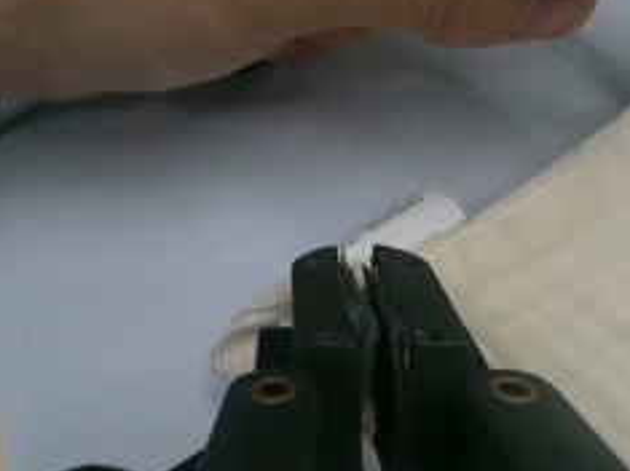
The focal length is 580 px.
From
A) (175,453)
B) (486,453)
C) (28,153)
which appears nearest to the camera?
(486,453)

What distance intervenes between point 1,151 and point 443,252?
12.5 centimetres

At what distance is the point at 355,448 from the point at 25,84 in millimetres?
115

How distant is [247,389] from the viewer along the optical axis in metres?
0.07

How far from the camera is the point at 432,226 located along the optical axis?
0.435 feet

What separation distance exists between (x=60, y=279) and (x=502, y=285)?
4.10 inches

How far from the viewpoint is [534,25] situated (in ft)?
0.39

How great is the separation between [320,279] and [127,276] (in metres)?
0.07

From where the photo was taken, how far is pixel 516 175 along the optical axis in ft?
0.48

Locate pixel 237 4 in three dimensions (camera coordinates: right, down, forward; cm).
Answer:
(-1.5, -4.5, 11.6)

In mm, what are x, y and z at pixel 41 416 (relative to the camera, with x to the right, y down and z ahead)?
(-60, 40, 125)

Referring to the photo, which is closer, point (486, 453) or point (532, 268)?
point (486, 453)

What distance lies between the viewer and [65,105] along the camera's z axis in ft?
0.56

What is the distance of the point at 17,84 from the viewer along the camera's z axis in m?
0.14

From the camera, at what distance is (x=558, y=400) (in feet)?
0.22

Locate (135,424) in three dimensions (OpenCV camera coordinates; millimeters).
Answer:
(-39, 41, 124)

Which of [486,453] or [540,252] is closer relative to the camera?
[486,453]

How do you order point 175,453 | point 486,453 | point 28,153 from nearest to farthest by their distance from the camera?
point 486,453
point 175,453
point 28,153

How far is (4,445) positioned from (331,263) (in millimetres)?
84

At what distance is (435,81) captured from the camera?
0.17 meters

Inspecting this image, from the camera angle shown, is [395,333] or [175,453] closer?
[395,333]

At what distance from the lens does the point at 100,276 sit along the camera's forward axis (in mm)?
140
